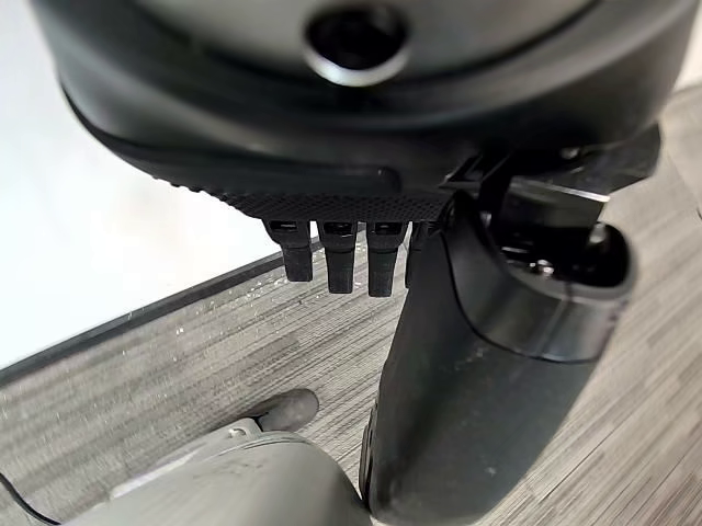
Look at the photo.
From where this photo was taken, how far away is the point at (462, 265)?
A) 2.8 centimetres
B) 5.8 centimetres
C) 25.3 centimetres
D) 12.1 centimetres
B
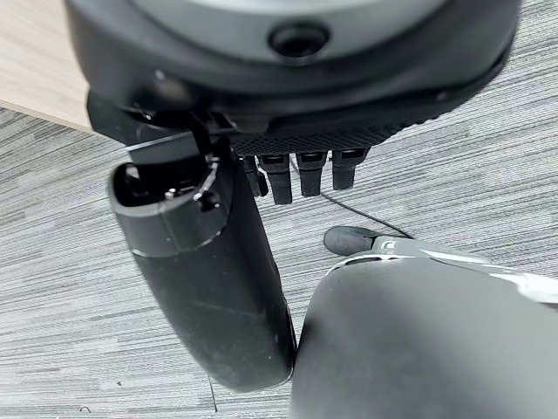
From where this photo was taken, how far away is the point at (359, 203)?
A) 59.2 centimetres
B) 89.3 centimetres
A
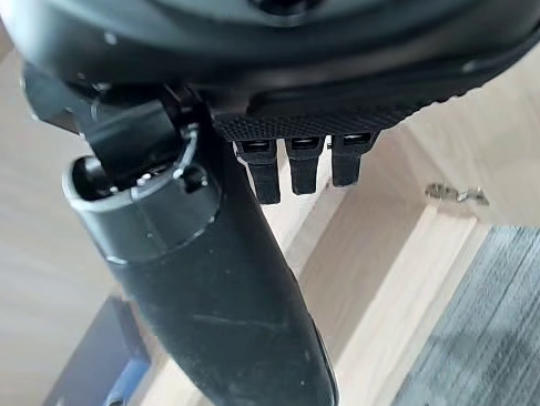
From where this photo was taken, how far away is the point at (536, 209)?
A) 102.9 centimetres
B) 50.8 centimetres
B
